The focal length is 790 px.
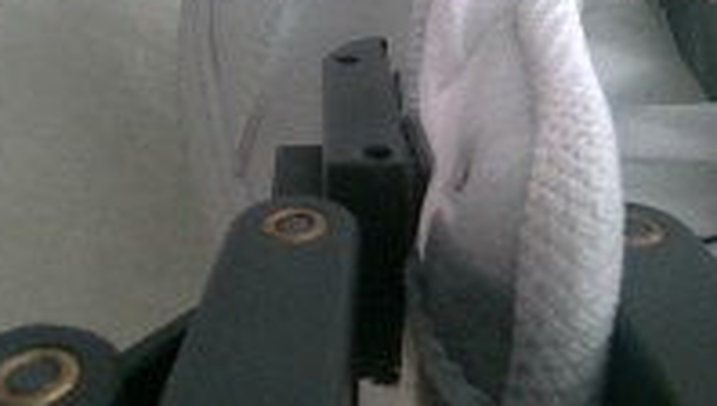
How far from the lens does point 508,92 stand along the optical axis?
0.281ft

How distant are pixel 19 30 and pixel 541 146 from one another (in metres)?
0.165

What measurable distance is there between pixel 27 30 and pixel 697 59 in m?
0.160

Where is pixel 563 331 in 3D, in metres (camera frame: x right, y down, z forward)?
(0.018, 0.011, 0.070)

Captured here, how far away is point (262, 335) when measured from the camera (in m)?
0.065

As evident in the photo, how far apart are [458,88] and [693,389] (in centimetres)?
4.3

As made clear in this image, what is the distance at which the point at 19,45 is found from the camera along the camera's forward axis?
196 millimetres

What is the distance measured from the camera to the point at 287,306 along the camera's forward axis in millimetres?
68

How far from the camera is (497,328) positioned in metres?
0.077

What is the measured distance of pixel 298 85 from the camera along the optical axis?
0.443ft

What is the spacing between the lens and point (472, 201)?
8.1 centimetres

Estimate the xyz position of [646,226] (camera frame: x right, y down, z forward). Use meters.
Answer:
(0.029, 0.002, 0.081)

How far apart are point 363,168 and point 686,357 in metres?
0.038

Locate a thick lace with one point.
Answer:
(559,161)

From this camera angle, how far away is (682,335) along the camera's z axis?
0.065 metres
